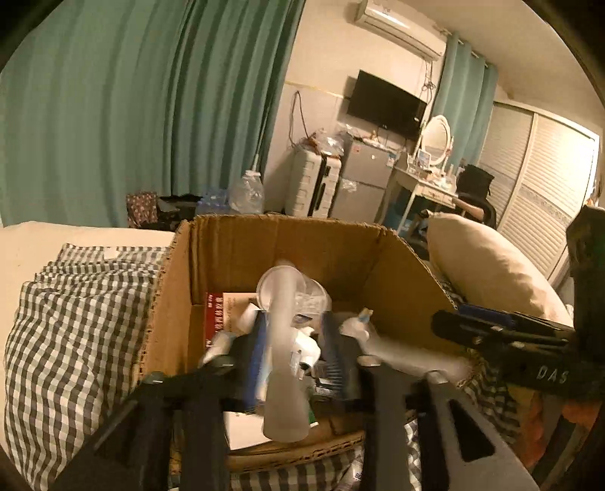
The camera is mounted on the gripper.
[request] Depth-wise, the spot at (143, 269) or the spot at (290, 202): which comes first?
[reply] spot at (143, 269)
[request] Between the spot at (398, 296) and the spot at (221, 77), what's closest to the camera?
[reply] spot at (398, 296)
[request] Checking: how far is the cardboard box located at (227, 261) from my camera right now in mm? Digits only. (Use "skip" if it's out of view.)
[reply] 275
